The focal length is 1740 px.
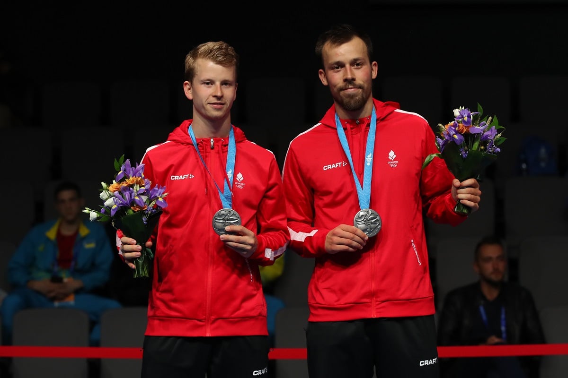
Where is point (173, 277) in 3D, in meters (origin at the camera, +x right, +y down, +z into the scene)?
(-0.43, 0.34, 6.73)

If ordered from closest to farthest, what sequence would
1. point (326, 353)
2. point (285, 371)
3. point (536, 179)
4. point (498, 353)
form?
point (326, 353)
point (498, 353)
point (285, 371)
point (536, 179)

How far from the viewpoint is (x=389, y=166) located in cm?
693

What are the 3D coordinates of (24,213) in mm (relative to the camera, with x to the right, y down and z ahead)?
(-1977, 186, 13312)

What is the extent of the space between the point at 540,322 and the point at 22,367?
315 cm

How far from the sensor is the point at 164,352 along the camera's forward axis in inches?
260

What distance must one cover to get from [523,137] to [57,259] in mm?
3983

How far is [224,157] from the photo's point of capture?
22.9 ft

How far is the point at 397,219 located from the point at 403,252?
134 mm

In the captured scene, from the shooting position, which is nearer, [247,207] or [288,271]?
[247,207]

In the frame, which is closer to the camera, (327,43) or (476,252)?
(327,43)

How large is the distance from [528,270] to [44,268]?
11.0ft

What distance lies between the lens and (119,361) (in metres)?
10.4

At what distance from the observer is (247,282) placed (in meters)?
6.75

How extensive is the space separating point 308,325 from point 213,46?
46.2 inches

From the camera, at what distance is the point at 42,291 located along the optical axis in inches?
470

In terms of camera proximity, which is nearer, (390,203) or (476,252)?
(390,203)

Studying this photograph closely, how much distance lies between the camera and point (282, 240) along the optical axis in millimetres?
6895

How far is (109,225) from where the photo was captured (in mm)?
12859

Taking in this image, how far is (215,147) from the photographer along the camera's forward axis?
698 centimetres

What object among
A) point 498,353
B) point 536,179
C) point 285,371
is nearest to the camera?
point 498,353

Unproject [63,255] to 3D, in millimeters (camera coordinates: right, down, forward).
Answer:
(-1557, 470, 12328)

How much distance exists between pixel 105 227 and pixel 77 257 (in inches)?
26.5
